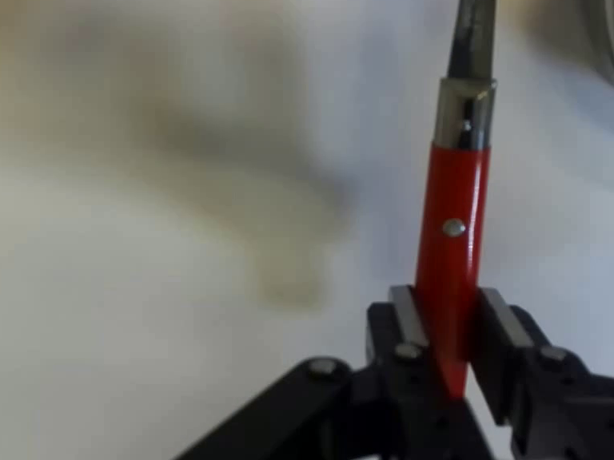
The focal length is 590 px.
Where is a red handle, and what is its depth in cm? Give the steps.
Pixel: (456, 177)
Endpoints: (418, 268), (478, 273)
Size in pixels = √((478 − 418)² + (273 − 268)²) = 60 px
Actual size ≈ 1.6 cm
Depth = focal length × actual size / size in pixels = 590 × 1.6 / 60 = 15.7 cm
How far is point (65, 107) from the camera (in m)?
0.177
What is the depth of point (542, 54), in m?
0.178
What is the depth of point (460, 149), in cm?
14.9
